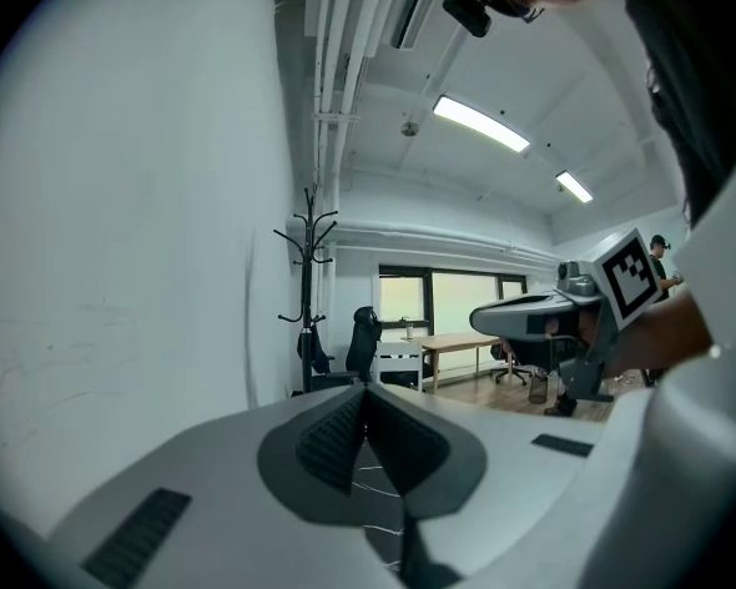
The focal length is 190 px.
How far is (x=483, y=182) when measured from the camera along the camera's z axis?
109.14 inches

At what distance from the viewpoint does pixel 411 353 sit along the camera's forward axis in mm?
1461

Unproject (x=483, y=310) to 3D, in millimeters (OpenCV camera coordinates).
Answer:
(127, 17, 190)

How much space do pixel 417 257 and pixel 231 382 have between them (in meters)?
2.680

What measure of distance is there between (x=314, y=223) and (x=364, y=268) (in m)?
1.474

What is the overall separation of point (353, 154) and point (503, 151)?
2226 mm

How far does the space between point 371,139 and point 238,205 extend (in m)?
2.246

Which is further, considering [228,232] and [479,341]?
[479,341]

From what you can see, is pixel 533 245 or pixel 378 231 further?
pixel 533 245

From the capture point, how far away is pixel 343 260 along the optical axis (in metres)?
2.421

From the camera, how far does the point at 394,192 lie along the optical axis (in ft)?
8.318

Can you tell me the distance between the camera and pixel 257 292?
1.081 meters

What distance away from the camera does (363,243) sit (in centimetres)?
246.4

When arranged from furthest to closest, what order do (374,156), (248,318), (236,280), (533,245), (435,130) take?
1. (533,245)
2. (374,156)
3. (435,130)
4. (248,318)
5. (236,280)

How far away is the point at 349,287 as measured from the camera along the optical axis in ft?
7.866

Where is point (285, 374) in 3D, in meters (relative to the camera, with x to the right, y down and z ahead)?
(-0.866, 0.853, 1.784)

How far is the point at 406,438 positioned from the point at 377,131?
2.890m

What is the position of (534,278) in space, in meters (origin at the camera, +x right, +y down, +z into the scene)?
(3.639, -0.328, 3.351)

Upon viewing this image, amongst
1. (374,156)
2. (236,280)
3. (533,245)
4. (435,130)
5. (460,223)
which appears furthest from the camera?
(533,245)

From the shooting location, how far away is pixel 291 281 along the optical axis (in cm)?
218.2

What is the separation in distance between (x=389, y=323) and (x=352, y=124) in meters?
2.650

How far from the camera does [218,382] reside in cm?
58.2

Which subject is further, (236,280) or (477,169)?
(477,169)
